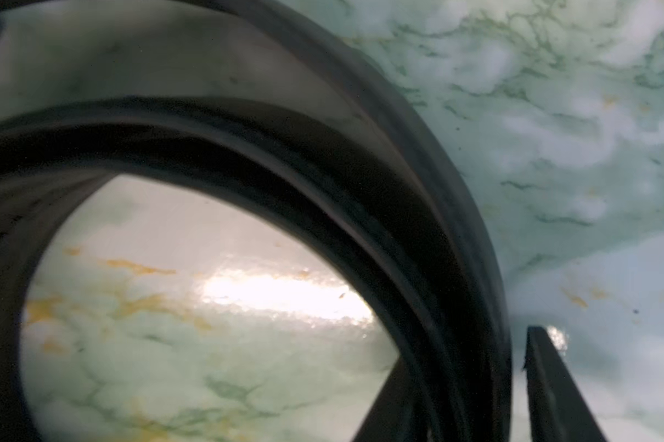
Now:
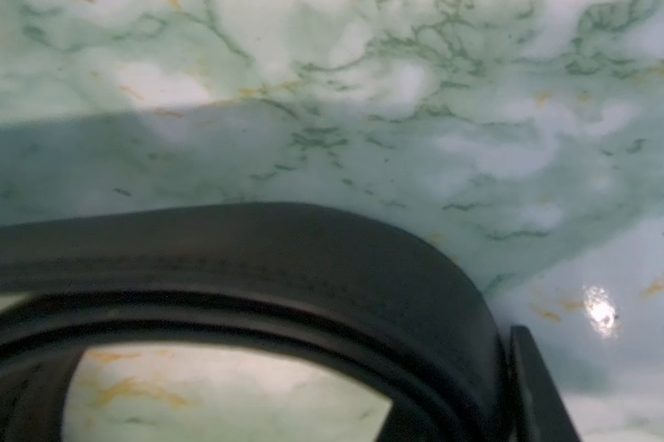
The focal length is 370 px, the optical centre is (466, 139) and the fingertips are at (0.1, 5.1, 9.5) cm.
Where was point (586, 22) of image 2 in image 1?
[660, 42]
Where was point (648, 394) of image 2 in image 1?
[651, 387]
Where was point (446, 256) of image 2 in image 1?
[496, 229]
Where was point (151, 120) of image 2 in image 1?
[240, 46]
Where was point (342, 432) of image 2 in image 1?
[360, 381]
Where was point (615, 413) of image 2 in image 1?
[619, 401]
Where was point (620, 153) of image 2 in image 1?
out of view
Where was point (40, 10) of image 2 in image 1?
out of view
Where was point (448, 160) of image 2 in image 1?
[514, 140]
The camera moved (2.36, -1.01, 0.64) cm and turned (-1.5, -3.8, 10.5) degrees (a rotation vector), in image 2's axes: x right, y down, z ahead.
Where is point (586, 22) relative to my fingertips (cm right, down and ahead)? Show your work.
Same point in image 1: (660, 42)
Lens distortion: small
With the camera's turn undone = (660, 42) rotated by (1.5, 3.8, -10.5) degrees = (671, -10)
Shift in x = 671 - 586 = 85 px
Pixels from centre = 671 - 466 = 205 px
Depth = (focal length · move right - pixels from centre · move ahead) / shift = (370 · 2.36 - 205 · 0.64) / 85 = (873.2 - 131.2) / 85 = 742 / 85 = 8.7 cm
Right of the camera ≈ 2.8 cm
Down from the camera ≈ -2.6 cm
Offset = (right, down, depth) - fingertips = (2.8, -2.6, 8.7) - (0.1, 5.1, 9.5) = (2.7, -7.7, -0.8) cm
Between the fingers? no
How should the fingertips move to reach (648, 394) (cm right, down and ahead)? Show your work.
Same point in image 1: (651, 387)
Lens distortion: small
With the camera's turn undone = (651, 387) rotated by (1.5, 3.8, -10.5) degrees = (722, 342)
Shift in x = 722 - 648 = 74 px
Pixels from centre = 722 - 466 = 256 px
Depth = (focal length · move right - pixels from centre · move ahead) / shift = (370 · 2.36 - 256 · 0.64) / 74 = (873.2 - 163.84) / 74 = 709.36 / 74 = 9.6 cm
Right of the camera ≈ 4.7 cm
Down from the camera ≈ 6.2 cm
Offset = (right, down, depth) - fingertips = (4.7, 6.2, 9.6) - (0.1, 5.1, 9.5) = (4.6, 1.1, 0.1) cm
Between the fingers? maybe
